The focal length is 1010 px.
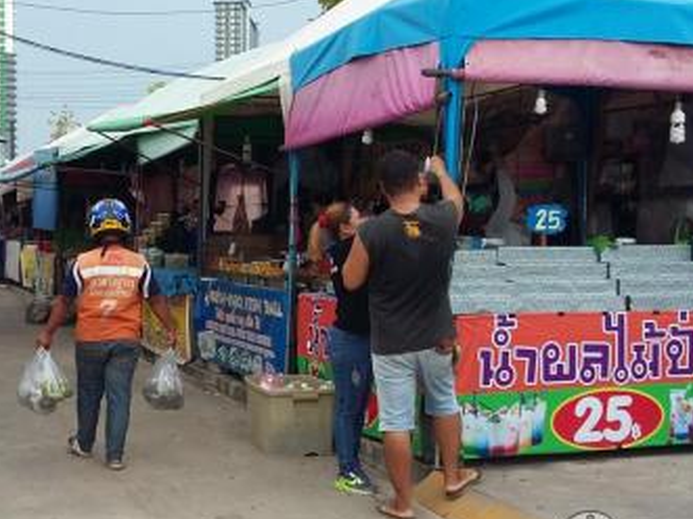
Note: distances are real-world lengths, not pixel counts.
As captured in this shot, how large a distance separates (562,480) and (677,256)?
76.9 inches

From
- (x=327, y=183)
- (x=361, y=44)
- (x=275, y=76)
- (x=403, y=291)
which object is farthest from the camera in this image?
(x=327, y=183)

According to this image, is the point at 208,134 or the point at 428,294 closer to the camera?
the point at 428,294

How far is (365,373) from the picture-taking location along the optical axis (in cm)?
599

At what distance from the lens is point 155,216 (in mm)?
14836

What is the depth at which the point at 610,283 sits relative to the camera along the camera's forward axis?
677cm

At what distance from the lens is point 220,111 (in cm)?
1014

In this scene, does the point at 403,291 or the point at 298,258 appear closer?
the point at 403,291

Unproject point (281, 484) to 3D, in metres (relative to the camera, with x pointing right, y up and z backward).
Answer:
(-0.39, -1.35, -6.11)

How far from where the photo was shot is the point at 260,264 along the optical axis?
357 inches

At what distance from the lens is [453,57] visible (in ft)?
19.5

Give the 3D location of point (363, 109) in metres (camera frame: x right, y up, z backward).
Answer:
(0.11, 0.99, -6.76)

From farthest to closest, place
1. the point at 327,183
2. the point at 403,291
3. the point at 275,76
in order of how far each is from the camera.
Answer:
the point at 327,183
the point at 275,76
the point at 403,291

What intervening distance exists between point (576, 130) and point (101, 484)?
200 inches

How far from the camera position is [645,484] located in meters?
6.09

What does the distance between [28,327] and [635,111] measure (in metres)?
9.80

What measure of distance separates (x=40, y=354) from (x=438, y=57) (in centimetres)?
310

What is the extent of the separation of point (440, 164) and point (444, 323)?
2.79 feet

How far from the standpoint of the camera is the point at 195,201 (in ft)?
41.9

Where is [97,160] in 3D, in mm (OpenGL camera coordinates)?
(-4133, 1654, -16502)

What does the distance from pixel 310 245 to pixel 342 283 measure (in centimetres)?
111

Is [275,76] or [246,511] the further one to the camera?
[275,76]

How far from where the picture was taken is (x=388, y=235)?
522 cm
